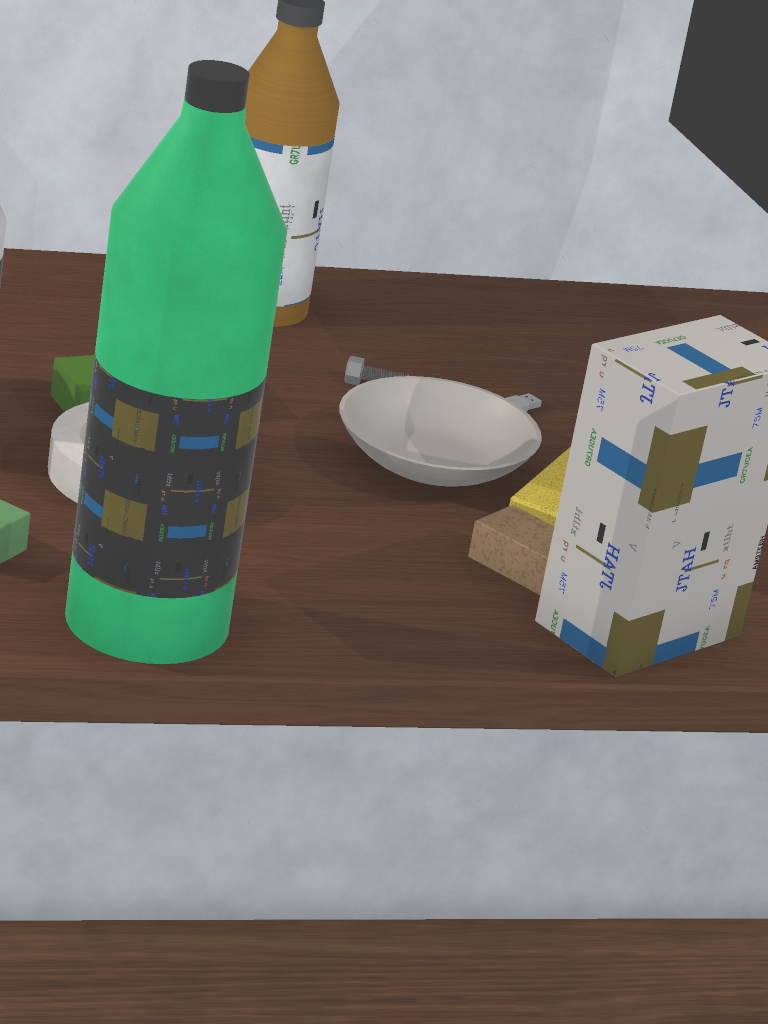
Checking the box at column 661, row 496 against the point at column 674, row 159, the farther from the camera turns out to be the point at column 674, row 159.
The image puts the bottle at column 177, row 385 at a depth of 138 cm.
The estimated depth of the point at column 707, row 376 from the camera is 146 cm.
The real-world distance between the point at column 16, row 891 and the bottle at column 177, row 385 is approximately 105 cm.
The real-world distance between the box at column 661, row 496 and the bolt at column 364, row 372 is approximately 37 cm.
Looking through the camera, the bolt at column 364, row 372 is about 179 cm away.
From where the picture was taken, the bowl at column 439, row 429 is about 174 cm away.
